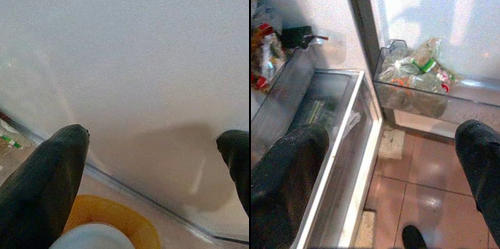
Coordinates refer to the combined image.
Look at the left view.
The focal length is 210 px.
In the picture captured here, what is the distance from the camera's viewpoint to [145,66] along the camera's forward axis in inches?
3.85

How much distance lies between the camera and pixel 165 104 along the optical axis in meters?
0.108

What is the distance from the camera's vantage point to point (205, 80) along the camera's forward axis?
8.6cm

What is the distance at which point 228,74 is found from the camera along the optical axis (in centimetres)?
7.9

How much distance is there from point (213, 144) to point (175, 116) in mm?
26

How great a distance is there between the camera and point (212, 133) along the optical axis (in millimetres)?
106

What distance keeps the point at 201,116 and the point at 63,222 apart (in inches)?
2.98

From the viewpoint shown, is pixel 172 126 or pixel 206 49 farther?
pixel 172 126

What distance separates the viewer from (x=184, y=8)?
7.0 cm

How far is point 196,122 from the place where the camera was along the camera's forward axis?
0.106m

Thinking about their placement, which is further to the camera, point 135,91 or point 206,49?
point 135,91

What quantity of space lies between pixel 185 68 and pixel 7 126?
0.249 metres

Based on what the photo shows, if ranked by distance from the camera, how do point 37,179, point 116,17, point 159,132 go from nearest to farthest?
point 37,179, point 116,17, point 159,132

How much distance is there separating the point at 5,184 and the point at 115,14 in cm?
7.3

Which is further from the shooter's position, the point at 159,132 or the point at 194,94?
the point at 159,132

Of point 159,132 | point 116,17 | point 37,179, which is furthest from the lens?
point 159,132

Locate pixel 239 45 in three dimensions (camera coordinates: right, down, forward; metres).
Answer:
(0.041, -0.028, 0.070)

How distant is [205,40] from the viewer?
0.074 metres

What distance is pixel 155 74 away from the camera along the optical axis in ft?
0.319

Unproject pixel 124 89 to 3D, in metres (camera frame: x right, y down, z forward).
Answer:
(0.000, -0.020, 0.118)

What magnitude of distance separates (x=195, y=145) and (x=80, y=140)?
0.220 ft

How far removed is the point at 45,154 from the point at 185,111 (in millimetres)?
69

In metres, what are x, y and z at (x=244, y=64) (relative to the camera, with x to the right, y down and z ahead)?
(0.045, -0.022, 0.074)
